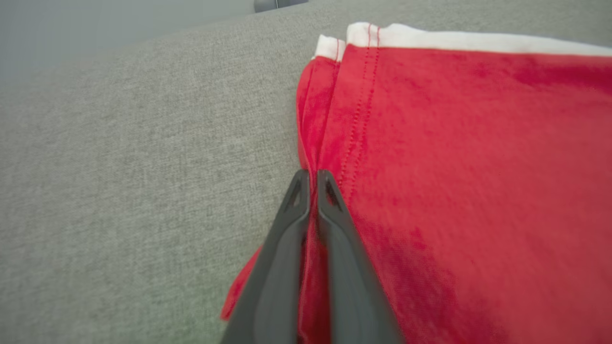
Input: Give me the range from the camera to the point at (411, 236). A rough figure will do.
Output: 0.09 m from the camera.
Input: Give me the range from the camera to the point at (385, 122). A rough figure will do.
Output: 0.11 m from the camera.
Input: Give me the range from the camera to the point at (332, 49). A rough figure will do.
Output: 0.14 m from the camera.
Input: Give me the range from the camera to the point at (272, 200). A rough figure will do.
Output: 0.10 m from the camera.
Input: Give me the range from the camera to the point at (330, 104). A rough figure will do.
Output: 0.12 m from the camera.
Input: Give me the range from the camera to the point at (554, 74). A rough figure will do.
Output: 0.12 m from the camera.
